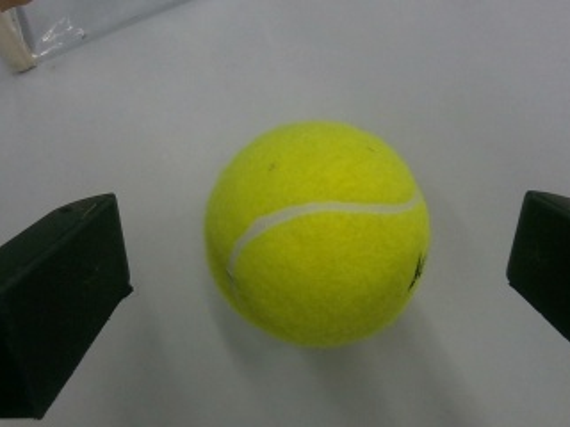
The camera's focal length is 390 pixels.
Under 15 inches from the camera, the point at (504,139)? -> Yes
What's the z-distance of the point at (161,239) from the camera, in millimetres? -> Somewhere near 154 millimetres.
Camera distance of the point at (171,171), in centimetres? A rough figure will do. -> Looks like 16 centimetres.
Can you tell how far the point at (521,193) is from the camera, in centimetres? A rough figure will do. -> Roughly 16 centimetres from the viewpoint.
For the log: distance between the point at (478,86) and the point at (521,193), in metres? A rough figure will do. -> About 0.05 metres, straight-line.
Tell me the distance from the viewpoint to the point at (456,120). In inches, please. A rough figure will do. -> Estimated at 7 inches.
